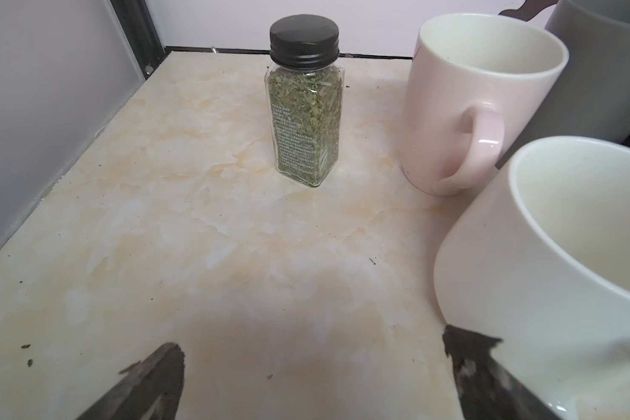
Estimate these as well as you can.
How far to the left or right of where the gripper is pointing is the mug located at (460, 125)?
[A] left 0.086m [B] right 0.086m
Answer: [B]
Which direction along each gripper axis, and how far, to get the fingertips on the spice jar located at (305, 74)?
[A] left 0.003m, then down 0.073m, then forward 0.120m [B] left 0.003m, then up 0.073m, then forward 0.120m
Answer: [B]
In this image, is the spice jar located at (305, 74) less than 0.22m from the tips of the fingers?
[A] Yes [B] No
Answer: [A]
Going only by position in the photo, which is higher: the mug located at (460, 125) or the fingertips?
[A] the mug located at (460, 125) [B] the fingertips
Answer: [A]
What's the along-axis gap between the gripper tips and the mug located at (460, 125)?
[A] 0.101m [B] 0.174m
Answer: [A]
